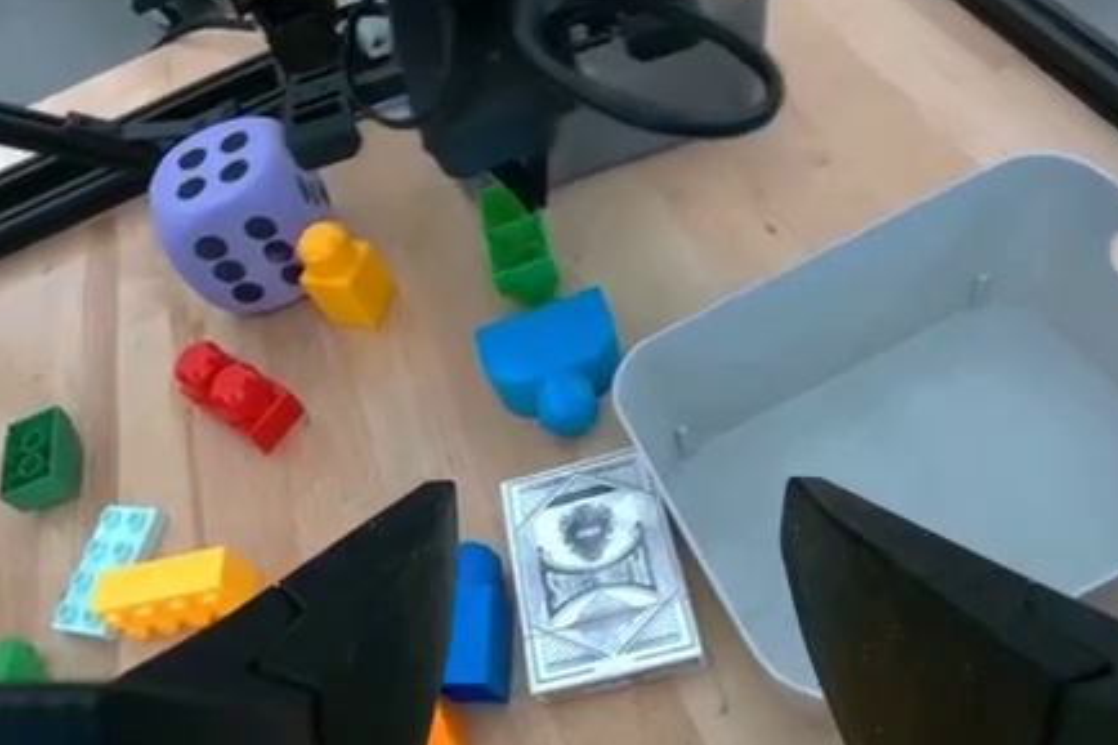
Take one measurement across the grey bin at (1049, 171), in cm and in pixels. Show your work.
Actual size ≈ 15.0 cm
Edge pixels: (900, 214), (1089, 592)
Apparent size = √((1089 - 900)² + (592 - 214)²) = 423 px
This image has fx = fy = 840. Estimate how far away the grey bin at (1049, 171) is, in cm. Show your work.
Distance from the camera = focal length × actual size / apparent size = 840 × 15.0 / 423 = 29.8 cm
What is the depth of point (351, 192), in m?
0.525
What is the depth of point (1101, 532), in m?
0.301
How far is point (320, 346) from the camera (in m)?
0.458
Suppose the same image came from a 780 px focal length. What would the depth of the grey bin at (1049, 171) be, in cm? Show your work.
Distance from the camera = focal length × actual size / apparent size = 780 × 15.0 / 423 = 27.7 cm
